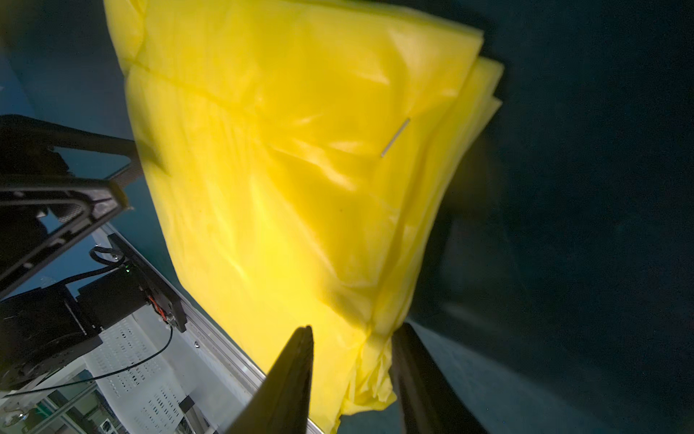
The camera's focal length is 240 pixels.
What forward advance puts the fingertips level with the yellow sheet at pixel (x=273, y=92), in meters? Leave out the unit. 0.019
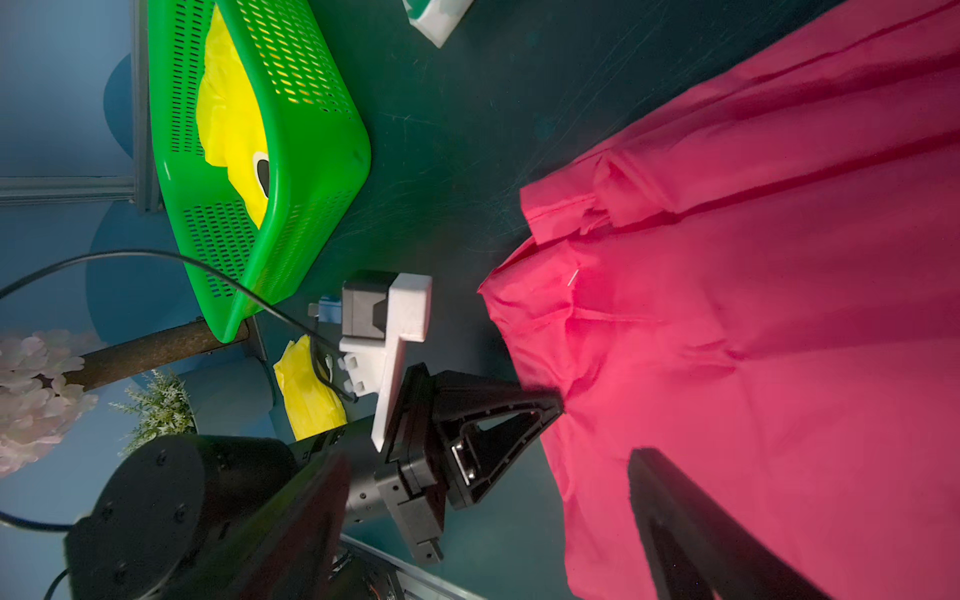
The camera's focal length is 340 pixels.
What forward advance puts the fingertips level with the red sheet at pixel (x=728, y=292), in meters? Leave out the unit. 0.067
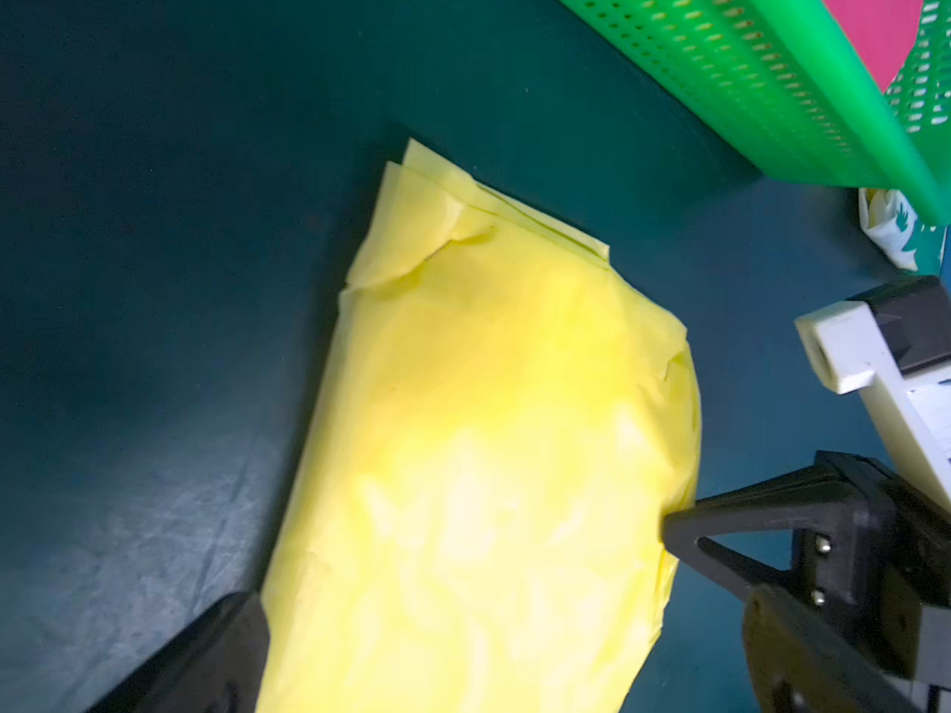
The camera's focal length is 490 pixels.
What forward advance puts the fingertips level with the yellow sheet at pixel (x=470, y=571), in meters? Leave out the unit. 0.051
